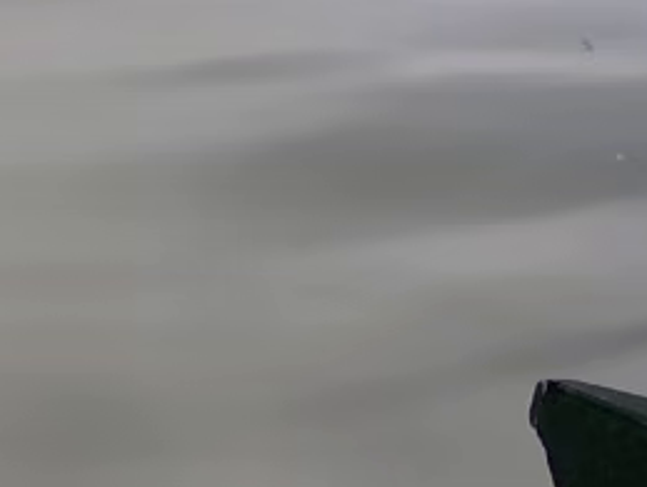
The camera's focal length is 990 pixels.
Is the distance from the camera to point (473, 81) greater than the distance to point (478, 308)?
Yep.
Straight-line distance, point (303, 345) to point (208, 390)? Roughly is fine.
About 24 mm.
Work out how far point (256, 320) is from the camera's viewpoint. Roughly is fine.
About 186 mm.
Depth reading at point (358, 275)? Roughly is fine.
About 206 mm.
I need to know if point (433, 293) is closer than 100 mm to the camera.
Nope.
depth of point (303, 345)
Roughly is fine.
About 182 mm.
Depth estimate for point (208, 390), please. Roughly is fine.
About 165 mm.
